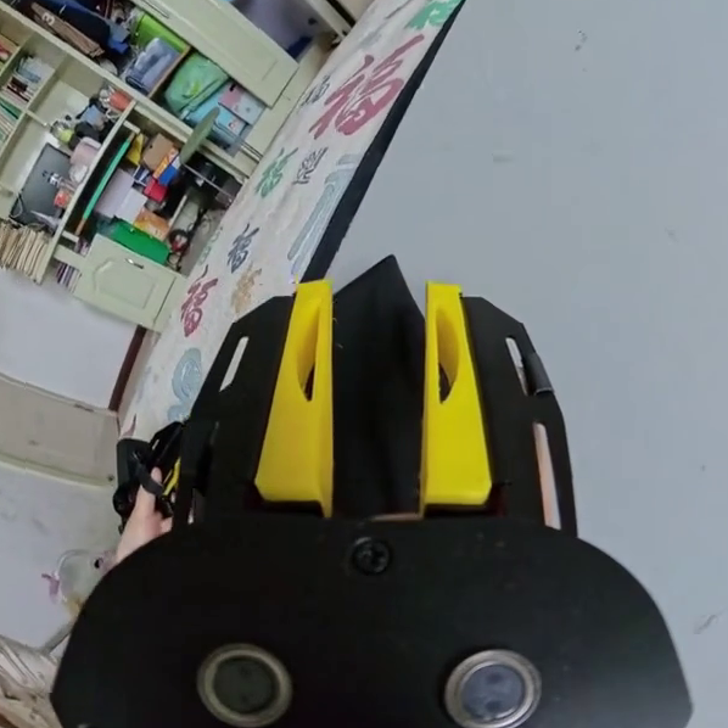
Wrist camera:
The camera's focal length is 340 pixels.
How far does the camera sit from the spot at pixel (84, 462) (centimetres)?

283.2cm

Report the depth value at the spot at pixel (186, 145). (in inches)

86.6in

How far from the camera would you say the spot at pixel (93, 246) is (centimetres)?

240.5cm

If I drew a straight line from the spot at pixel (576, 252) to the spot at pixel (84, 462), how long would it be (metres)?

4.165m

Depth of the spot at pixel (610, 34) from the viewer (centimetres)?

21.4cm

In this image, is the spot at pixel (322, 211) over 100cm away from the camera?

no

